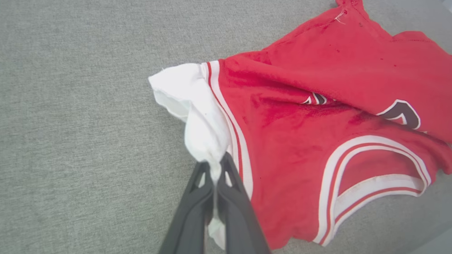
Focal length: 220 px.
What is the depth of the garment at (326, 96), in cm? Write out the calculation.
Physical span ~ 20.6 cm
Opposite edges: (293, 30), (377, 197)
Apparent span = sqrt((377 - 293)**2 + (197 - 30)**2) = 187 px
Distance from the camera = focal length * physical span / apparent span = 220 * 20.6 / 187 = 24.2 cm
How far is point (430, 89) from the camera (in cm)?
23.3
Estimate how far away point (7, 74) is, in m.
0.180
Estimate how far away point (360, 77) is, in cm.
22.0
